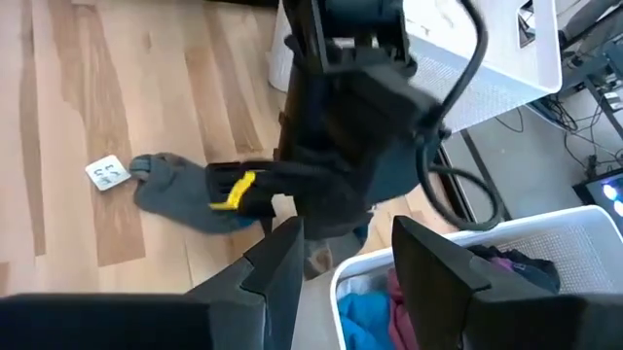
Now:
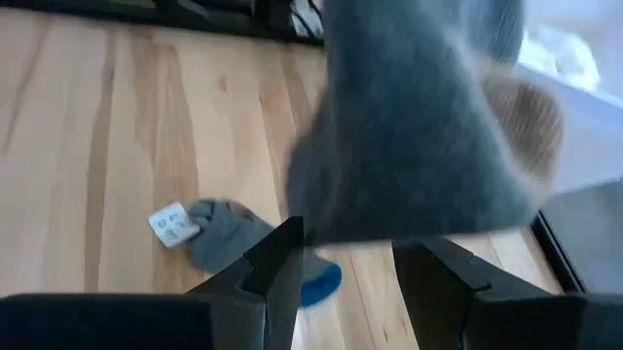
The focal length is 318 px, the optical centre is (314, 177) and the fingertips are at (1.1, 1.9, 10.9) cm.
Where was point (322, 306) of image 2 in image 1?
[245, 230]
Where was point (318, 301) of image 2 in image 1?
[242, 227]
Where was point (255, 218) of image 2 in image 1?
[187, 163]
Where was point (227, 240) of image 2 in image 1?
[167, 186]
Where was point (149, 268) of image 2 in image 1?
[89, 212]
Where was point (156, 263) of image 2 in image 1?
[95, 207]
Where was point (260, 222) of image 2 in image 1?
[192, 165]
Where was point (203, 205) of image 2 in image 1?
[141, 160]
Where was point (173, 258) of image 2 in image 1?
[110, 200]
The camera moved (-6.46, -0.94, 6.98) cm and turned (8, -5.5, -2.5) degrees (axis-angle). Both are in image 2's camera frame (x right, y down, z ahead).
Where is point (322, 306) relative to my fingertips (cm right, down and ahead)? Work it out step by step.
In image 1: (245, 230)
Lens distortion: small
Without the rotation = (245, 230) rotated by (-8, 5.5, 2.5) degrees = (271, 273)
Shift in x = 271 - 322 = -51 px
Pixels from centre = 271 - 314 = -43 px
Depth = (focal length * move right - pixels from centre * move ahead) / shift = (318 * (-6.46) - (-43) * 6.98) / (-51) = (-2054.28 - (-300.14)) / (-51) = -1754.14 / (-51) = 34.4 cm
Right of the camera ~ 0.9 cm
Down from the camera ~ 14.1 cm
Offset = (right, down, depth) - fingertips = (0.9, 14.1, 34.4) - (1.1, 1.9, 10.9) = (-0.2, 12.2, 23.5) cm
Would closing now pinch that exact spot? no
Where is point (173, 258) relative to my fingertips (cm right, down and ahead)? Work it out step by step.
In image 1: (110, 200)
Lens distortion: small, but the parallax is too slight for a reliable depth
Depth by eye ~ 31.0 cm
Right of the camera ~ -13.9 cm
Down from the camera ~ 8.0 cm
Offset = (right, down, depth) - fingertips = (-13.9, 8.0, 31.0) - (1.1, 1.9, 10.9) = (-15.0, 6.1, 20.1) cm
Would closing now pinch that exact spot? no
